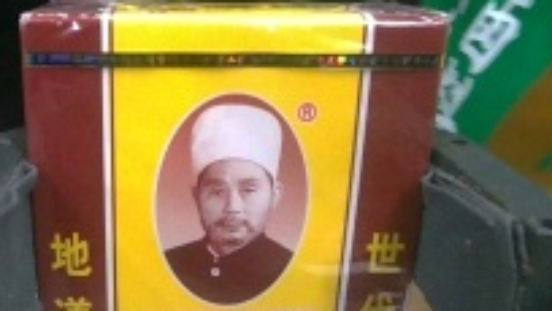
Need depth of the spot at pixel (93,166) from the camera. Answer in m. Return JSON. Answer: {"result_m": 0.082}
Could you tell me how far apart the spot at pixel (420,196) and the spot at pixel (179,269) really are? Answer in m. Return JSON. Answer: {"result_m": 0.038}
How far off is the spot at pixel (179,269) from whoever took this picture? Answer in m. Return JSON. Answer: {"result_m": 0.090}
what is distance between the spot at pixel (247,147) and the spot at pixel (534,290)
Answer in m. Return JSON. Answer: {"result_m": 0.039}
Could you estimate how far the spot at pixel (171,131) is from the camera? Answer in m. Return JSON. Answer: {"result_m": 0.083}
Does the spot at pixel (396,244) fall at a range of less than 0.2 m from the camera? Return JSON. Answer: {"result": true}
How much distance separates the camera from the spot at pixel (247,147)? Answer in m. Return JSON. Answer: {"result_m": 0.086}
